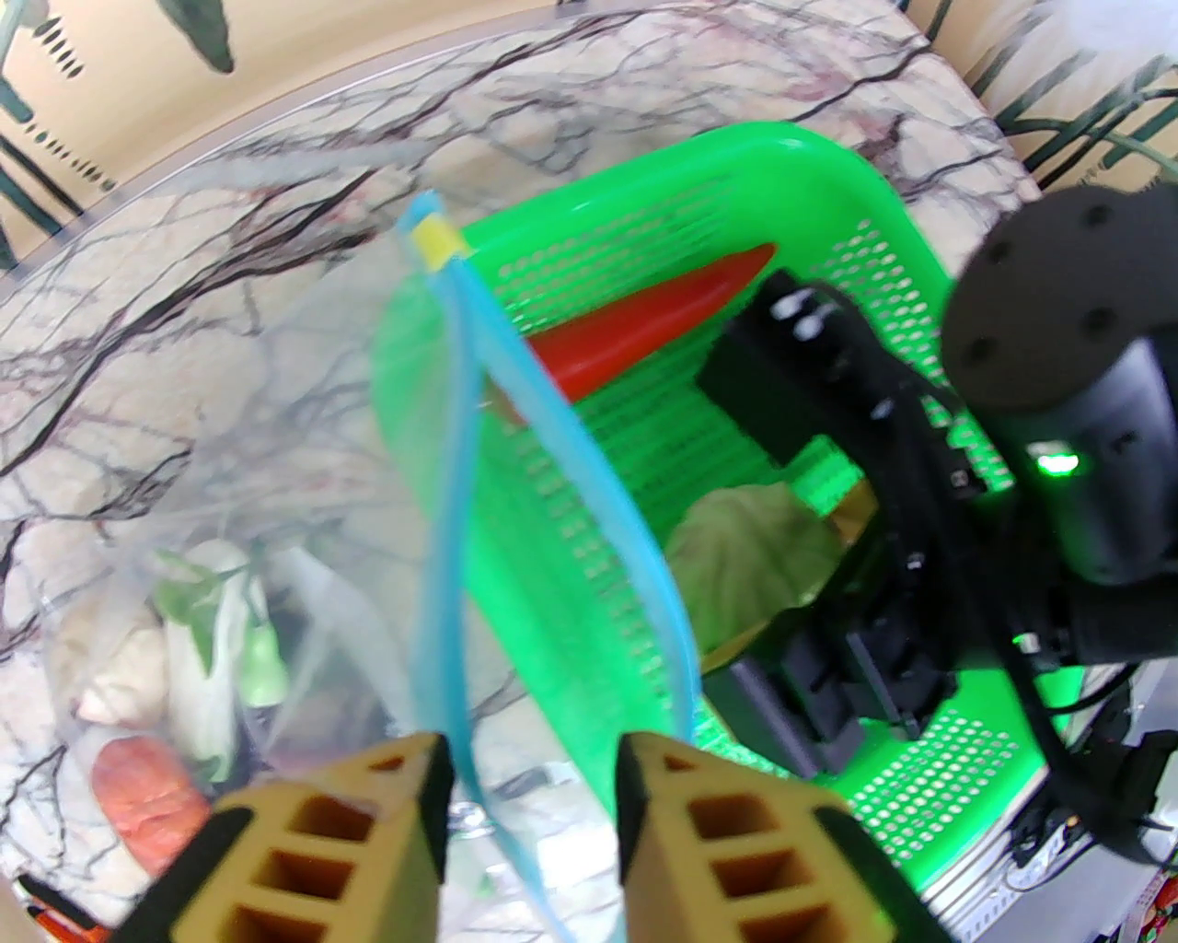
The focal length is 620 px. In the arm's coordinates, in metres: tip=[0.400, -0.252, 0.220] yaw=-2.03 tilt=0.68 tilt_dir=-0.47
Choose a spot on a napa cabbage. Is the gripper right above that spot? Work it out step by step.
Napa cabbage: pixel (745, 555)
Going straight down, the gripper lands at: (501, 656)
Gap right in the picture ≈ 0.097 m
Gap up in the picture ≈ 0.032 m
Picture right, in the arm's axes = (cos(yaw), sin(yaw)) = (cos(-2.03), sin(-2.03)) = (-0.443, -0.896)
Picture up, in the arm's axes = (-sin(yaw), cos(yaw)) = (0.896, -0.443)
Move = gap right × picture right + gap up × picture up = 0.097 × (-0.443, -0.896) + 0.032 × (0.896, -0.443) = (-0.014, -0.101) m
Goal = tip + move = (0.400, -0.252) + (-0.014, -0.101) = (0.386, -0.353) m
Distance to move = √((-0.014)² + (-0.101)²) = 0.102 m
Lined up (within 0.02 m)? 0.102 ≥ 0.02, so no
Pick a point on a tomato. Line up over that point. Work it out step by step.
Tomato: pixel (147, 803)
Going straight down, the gripper lands at: (501, 656)
Gap right in the picture ≈ -0.185 m
Gap up in the picture ≈ -0.102 m
Picture right, in the arm's axes = (cos(yaw), sin(yaw)) = (cos(-2.03), sin(-2.03)) = (-0.443, -0.896)
Picture up, in the arm's axes = (-sin(yaw), cos(yaw)) = (0.896, -0.443)
Move = gap right × picture right + gap up × picture up = -0.185 × (-0.443, -0.896) + (-0.102) × (0.896, -0.443) = (-0.009, 0.211) m
Goal = tip + move = (0.400, -0.252) + (-0.009, 0.211) = (0.391, -0.041) m
Distance to move = √((-0.009)² + 0.211²) = 0.211 m
Lined up before moving (within 0.02 m)? 0.211 ≥ 0.02, so no
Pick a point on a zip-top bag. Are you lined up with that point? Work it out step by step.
Zip-top bag: pixel (356, 492)
Going straight down, the gripper lands at: (501, 656)
Gap right in the picture ≈ -0.073 m
Gap up in the picture ≈ 0.069 m
Picture right, in the arm's axes = (cos(yaw), sin(yaw)) = (cos(-2.03), sin(-2.03)) = (-0.443, -0.896)
Picture up, in the arm's axes = (-sin(yaw), cos(yaw)) = (0.896, -0.443)
Move = gap right × picture right + gap up × picture up = -0.073 × (-0.443, -0.896) + 0.069 × (0.896, -0.443) = (0.094, 0.035) m
Goal = tip + move = (0.400, -0.252) + (0.094, 0.035) = (0.494, -0.217) m
Distance to move = √(0.094² + 0.035²) = 0.100 m
Lined up (within 0.02 m)? 0.100 ≥ 0.02, so no
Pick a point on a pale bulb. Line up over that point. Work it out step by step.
Pale bulb: pixel (108, 681)
Going straight down, the gripper lands at: (501, 656)
Gap right in the picture ≈ -0.222 m
Gap up in the picture ≈ -0.044 m
Picture right, in the arm's axes = (cos(yaw), sin(yaw)) = (cos(-2.03), sin(-2.03)) = (-0.443, -0.896)
Picture up, in the arm's axes = (-sin(yaw), cos(yaw)) = (0.896, -0.443)
Move = gap right × picture right + gap up × picture up = -0.222 × (-0.443, -0.896) + (-0.044) × (0.896, -0.443) = (0.059, 0.218) m
Goal = tip + move = (0.400, -0.252) + (0.059, 0.218) = (0.459, -0.034) m
Distance to move = √(0.059² + 0.218²) = 0.226 m
Lined up before moving (within 0.02 m)? 0.226 ≥ 0.02, so no
